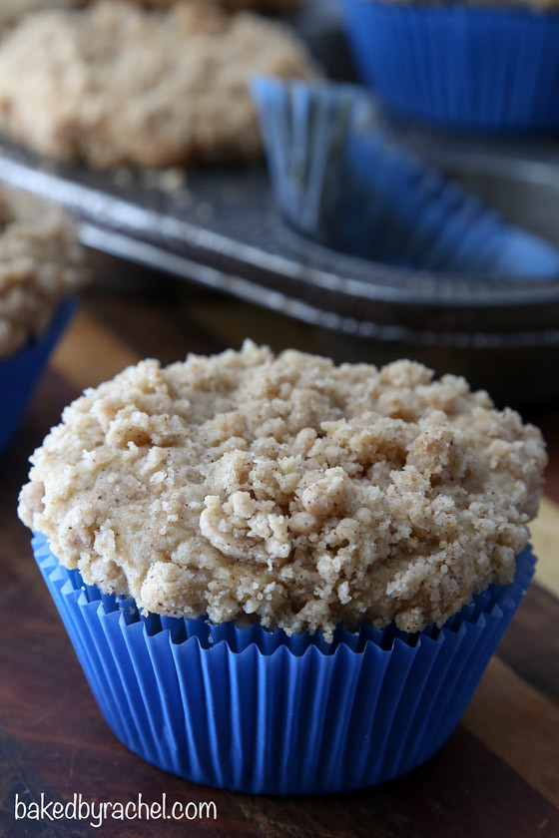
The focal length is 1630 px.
Question: How far off is the blue silicone baking cup at column 277, row 687 from whoever took this picture?
A: 4.9cm
B: 23.0cm
C: 10.6cm
D: 50.1cm
Answer: B

